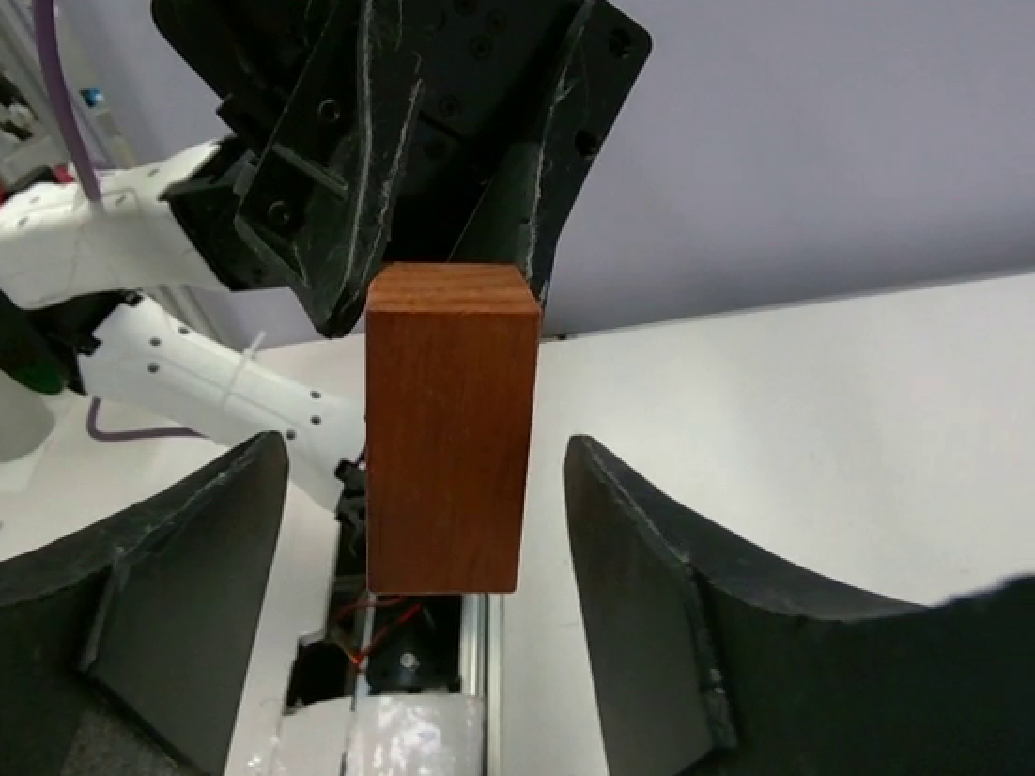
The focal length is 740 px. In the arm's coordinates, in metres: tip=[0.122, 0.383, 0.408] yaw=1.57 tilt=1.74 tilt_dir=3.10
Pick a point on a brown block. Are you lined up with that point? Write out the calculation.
Brown block: pixel (453, 329)
Spot straight below the gripper: (421, 451)
Offset right in the picture ≈ 0.014 m
Offset up in the picture ≈ -0.004 m
Picture right, in the arm's axes = (cos(yaw), sin(yaw)) = (cos(1.57), sin(1.57)) = (0.001, 1.000)
Picture up, in the arm's axes = (-sin(yaw), cos(yaw)) = (-1.000, 0.001)
Move = offset right × picture right + offset up × picture up = 0.014 × (0.001, 1.000) + (-0.004) × (-1.000, 0.001) = (0.004, 0.014) m
Goal = tip + move = (0.122, 0.383) + (0.004, 0.014) = (0.126, 0.397) m
Length of the move = √(0.004² + 0.014²) = 0.015 m
Lined up (within 0.02 m)? 0.015 < 0.02, so yes
